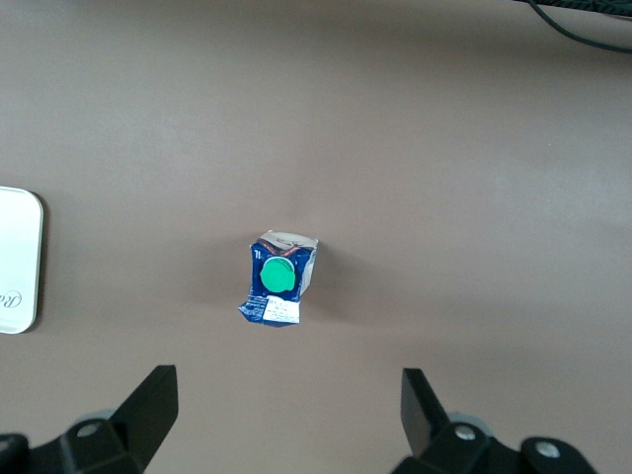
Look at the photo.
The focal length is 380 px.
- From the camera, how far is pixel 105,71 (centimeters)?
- I'd say 54.6cm.
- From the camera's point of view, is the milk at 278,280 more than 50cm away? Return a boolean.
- False
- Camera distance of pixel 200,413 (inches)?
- Maybe 23.3in.
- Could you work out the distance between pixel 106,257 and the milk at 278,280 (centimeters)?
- Straight line: 35.1cm.
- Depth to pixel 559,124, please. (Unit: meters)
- Maybe 0.536m.
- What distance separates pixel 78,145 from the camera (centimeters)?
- Estimated at 55.7cm.
